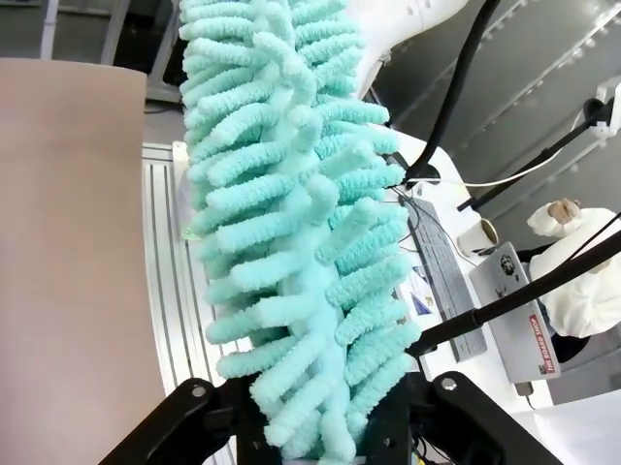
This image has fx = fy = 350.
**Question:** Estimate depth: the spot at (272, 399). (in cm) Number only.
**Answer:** 8.2

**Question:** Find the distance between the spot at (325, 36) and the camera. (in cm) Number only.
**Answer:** 11.0

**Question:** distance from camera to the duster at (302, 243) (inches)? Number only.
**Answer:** 3.7

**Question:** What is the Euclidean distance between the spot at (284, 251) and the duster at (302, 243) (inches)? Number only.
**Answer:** 0.2

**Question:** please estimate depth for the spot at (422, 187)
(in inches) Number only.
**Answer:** 39.6

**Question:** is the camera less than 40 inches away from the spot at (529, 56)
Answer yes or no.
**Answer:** No.

